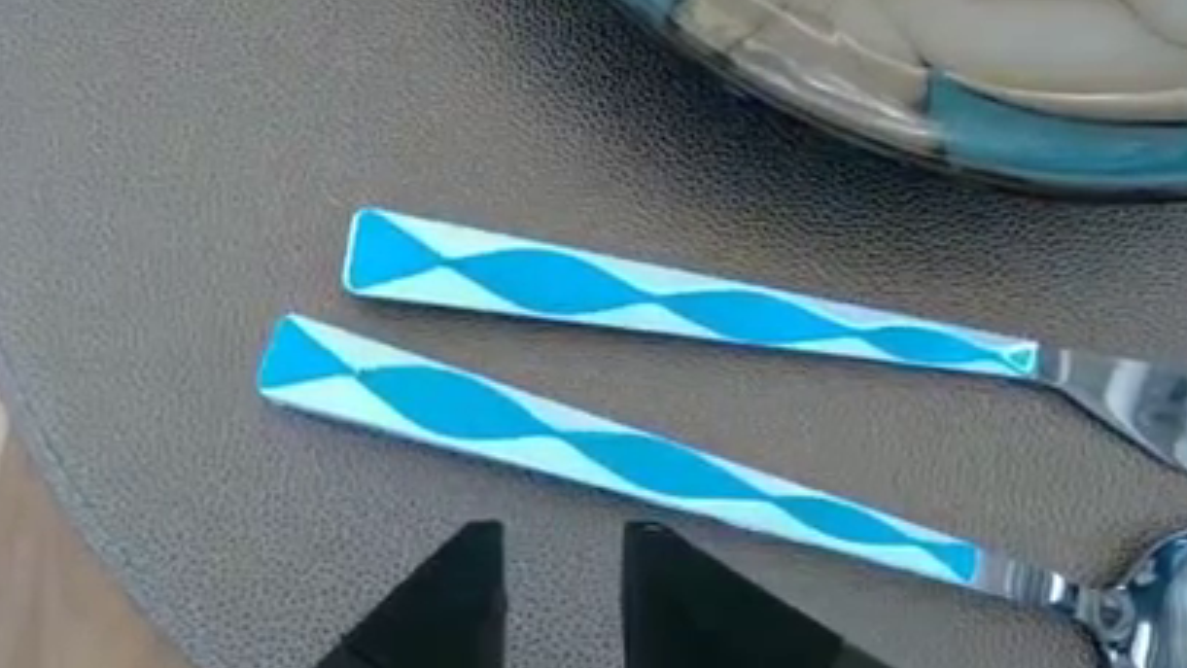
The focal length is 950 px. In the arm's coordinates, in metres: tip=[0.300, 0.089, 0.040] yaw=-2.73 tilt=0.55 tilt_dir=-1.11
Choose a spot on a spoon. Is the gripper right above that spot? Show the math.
Spoon: at (631, 453)
Where the gripper would land: (550, 575)
Error right in the picture: about 0.014 m
Error up in the picture: about 0.020 m
Picture right, in the arm's axes = (cos(yaw), sin(yaw)) = (cos(-2.73), sin(-2.73)) = (-0.916, -0.400)
Picture up, in the arm's axes = (-sin(yaw), cos(yaw)) = (0.400, -0.916)
Move = error right * picture right + error up * picture up = 0.014 * (-0.916, -0.400) + 0.020 * (0.400, -0.916) = (-0.005, -0.024) m
Target = tip + move = (0.300, 0.089) + (-0.005, -0.024) = (0.295, 0.065) m
Length of the move = sqrt((-0.005)^2 + (-0.024)^2) = 0.025 m
Lined up (within 0.02 m)? 0.025 >= 0.02, so no
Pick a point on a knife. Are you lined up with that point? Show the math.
Knife: at (686, 307)
Where the gripper would land: (550, 575)
Error right in the picture: about 0.024 m
Error up in the picture: about 0.045 m
Picture right, in the arm's axes = (cos(yaw), sin(yaw)) = (cos(-2.73), sin(-2.73)) = (-0.916, -0.400)
Picture up, in the arm's axes = (-sin(yaw), cos(yaw)) = (0.400, -0.916)
Move = error right * picture right + error up * picture up = 0.024 * (-0.916, -0.400) + 0.045 * (0.400, -0.916) = (-0.004, -0.051) m
Target = tip + move = (0.300, 0.089) + (-0.004, -0.051) = (0.296, 0.038) m
Length of the move = sqrt((-0.004)^2 + (-0.051)^2) = 0.051 m
Lined up (within 0.02 m)? 0.051 >= 0.02, so no
